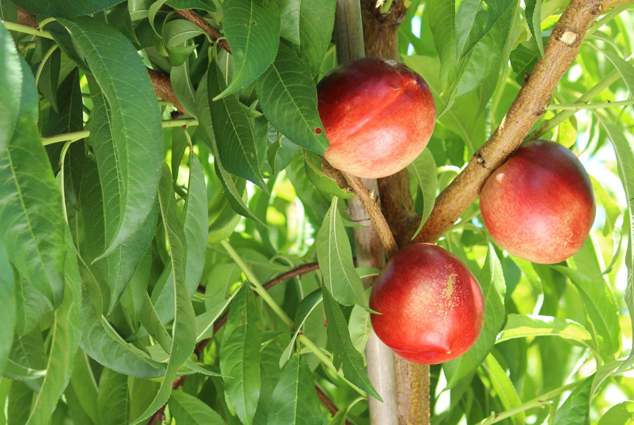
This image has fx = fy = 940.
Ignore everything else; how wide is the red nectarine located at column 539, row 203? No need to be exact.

roughly 3 inches

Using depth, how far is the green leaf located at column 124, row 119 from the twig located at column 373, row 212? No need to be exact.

roughly 7 inches

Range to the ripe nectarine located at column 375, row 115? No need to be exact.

roughly 20 inches

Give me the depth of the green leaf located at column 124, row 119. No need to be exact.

roughly 16 inches

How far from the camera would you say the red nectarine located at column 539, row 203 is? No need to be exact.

roughly 21 inches

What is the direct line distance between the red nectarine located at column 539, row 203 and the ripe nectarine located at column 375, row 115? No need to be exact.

roughly 4 inches

